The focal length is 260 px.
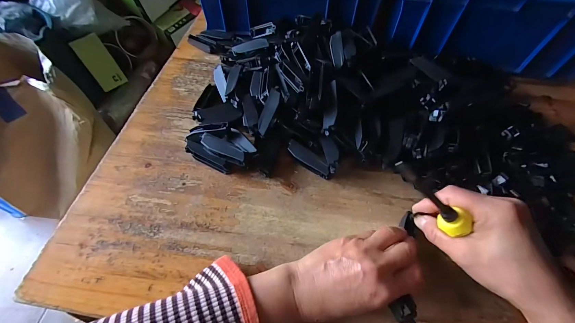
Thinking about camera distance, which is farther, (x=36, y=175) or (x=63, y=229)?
(x=36, y=175)

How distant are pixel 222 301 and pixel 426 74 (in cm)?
39.1

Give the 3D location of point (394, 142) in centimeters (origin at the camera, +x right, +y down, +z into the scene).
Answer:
(13.8, -2.4, 33.2)

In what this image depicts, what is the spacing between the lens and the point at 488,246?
0.207 meters

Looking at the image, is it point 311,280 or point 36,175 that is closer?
point 311,280

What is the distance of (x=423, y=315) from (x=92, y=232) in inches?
14.52

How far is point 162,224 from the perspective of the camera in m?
0.304

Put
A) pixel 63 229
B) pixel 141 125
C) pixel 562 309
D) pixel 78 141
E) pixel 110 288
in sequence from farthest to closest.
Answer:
pixel 78 141
pixel 141 125
pixel 63 229
pixel 110 288
pixel 562 309

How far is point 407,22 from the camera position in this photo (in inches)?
16.89

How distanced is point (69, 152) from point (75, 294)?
2.354ft

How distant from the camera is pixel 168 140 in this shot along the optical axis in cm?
37.5

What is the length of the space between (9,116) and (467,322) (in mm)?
1096

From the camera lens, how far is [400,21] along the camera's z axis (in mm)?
430

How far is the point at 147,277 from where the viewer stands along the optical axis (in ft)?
0.893

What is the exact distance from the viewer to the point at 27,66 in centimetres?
80.9

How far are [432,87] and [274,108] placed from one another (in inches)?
9.07

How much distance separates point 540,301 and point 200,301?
25.8cm

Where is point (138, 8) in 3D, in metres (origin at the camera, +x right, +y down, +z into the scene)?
(-0.638, -0.657, 1.110)

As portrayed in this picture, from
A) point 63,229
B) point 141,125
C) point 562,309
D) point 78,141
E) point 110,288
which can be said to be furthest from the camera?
point 78,141

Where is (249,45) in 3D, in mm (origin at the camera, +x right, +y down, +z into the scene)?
(-65, -199, 444)

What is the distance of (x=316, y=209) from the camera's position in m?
0.320

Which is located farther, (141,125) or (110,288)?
(141,125)

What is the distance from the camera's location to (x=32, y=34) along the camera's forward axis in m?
0.900
